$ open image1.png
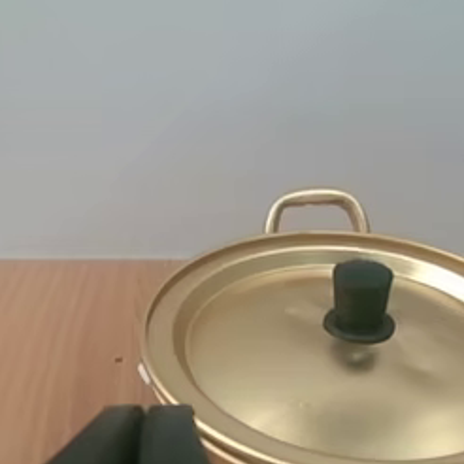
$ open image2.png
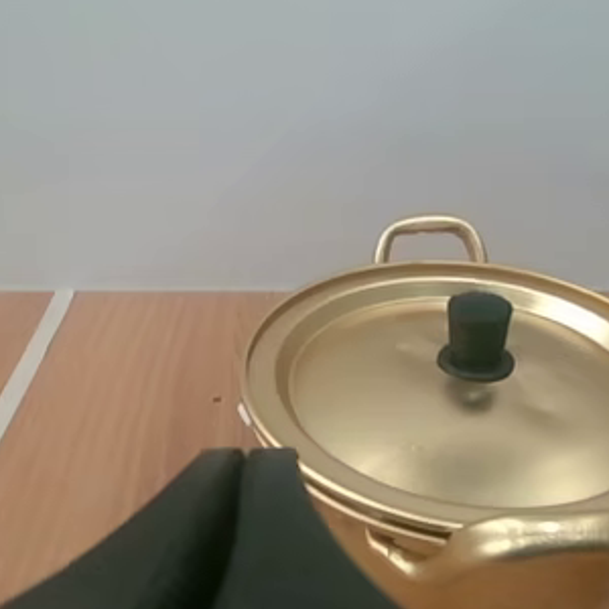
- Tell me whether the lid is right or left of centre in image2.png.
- right
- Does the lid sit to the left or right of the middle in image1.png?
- right
